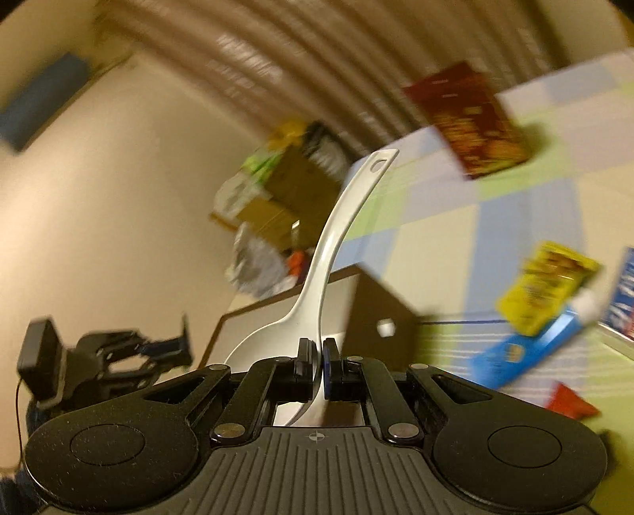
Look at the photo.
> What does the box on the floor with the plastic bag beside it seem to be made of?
Probably cardboard
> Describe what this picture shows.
A black gripper holds a white ladle upright in front of a checked cloth with a blue tube, a yellow packet and a dark red packet on it, with a brown curtain and a pale wall behind.
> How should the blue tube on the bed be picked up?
Gently around its middle, without squeezing hard
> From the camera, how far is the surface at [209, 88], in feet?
5.3 ft
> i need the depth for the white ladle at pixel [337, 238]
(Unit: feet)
0.5 ft
